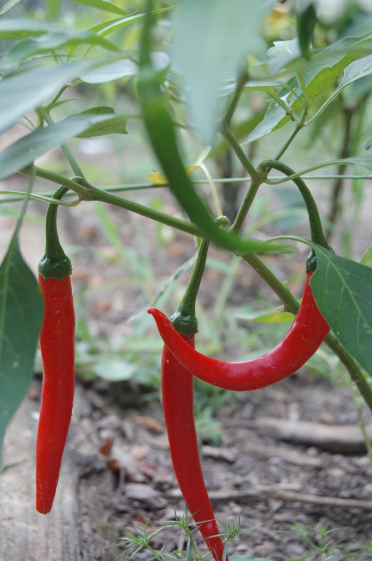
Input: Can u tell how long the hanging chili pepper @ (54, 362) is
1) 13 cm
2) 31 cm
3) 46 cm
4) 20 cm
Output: 1
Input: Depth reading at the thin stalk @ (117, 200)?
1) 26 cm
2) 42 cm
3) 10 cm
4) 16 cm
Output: 1
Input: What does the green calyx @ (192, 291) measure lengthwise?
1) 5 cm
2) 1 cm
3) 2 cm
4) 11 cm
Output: 1
